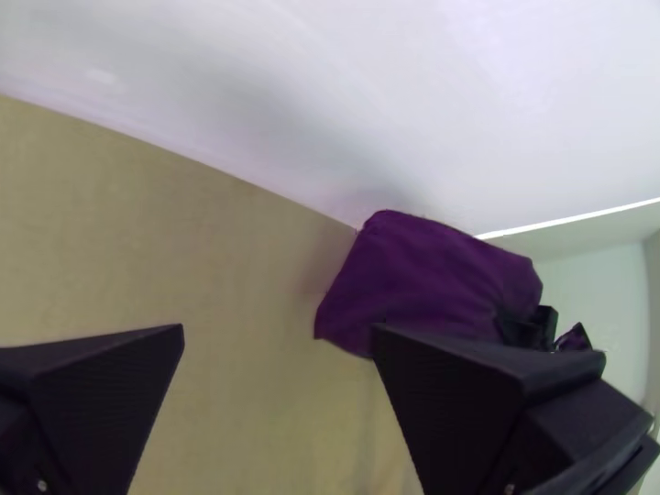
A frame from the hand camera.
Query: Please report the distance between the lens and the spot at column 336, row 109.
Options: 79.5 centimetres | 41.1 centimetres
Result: 41.1 centimetres
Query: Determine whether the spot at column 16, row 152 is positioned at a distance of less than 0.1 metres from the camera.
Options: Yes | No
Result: No
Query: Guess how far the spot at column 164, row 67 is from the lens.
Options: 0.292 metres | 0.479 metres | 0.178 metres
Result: 0.292 metres
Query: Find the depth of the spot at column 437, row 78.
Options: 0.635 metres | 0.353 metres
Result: 0.353 metres
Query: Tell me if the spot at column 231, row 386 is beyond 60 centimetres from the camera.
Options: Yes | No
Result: No
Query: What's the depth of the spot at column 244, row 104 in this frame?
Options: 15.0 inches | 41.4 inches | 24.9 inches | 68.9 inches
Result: 15.0 inches
